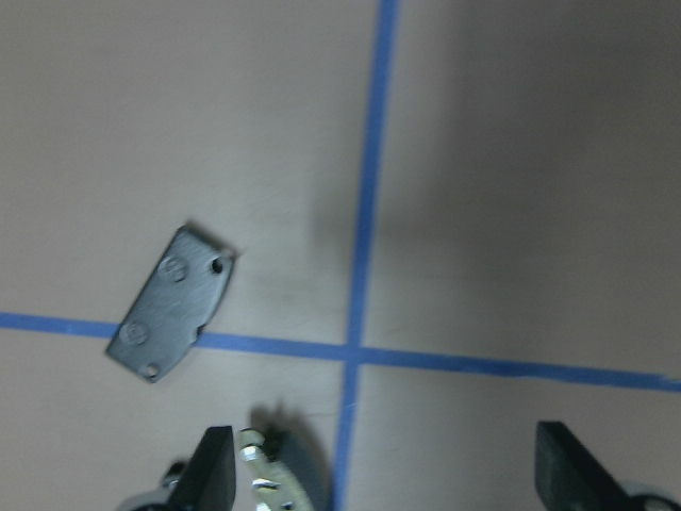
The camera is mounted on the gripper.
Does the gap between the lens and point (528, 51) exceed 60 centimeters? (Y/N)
N
